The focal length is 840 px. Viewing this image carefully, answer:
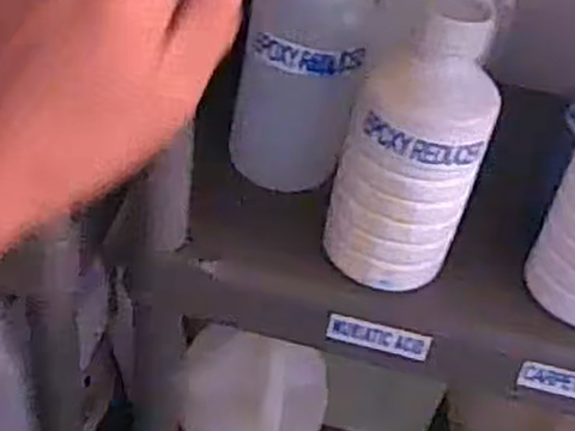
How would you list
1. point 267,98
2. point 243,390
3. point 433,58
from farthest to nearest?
point 243,390, point 267,98, point 433,58

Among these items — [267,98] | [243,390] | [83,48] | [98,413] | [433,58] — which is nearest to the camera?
[83,48]

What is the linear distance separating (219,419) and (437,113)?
42.4cm

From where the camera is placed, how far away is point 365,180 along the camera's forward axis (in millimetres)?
591

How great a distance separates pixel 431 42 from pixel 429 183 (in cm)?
9.8

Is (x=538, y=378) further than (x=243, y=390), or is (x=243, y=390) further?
(x=243, y=390)

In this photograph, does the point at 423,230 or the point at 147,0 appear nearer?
the point at 147,0

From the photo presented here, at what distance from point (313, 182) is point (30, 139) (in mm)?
514

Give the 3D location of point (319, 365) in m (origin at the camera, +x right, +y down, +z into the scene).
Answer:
(0.031, 0.147, 0.826)

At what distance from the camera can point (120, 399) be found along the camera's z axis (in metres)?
0.927

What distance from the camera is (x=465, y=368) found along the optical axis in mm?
1023

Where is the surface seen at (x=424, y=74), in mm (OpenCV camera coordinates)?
(88, -91, 544)

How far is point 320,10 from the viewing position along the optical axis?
2.047 ft

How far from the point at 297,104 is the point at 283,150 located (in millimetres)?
40

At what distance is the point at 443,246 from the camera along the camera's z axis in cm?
63.6

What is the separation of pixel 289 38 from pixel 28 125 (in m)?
0.443

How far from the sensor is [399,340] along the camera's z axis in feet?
2.113

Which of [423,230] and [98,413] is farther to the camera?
[98,413]

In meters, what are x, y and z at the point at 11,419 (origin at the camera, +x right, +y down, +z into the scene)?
(-0.281, 0.208, 0.843)

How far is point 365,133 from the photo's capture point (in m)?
0.573

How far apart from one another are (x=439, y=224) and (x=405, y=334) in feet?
0.298

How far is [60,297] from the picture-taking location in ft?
2.269

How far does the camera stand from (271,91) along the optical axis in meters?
0.695
